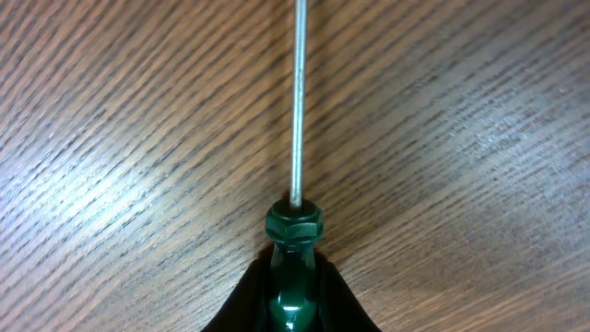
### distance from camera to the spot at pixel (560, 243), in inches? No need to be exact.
It's about 4 inches away.

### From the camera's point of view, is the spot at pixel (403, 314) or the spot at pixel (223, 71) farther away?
The spot at pixel (403, 314).

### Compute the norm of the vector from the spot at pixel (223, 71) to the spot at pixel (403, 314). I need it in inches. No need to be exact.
About 4 inches.

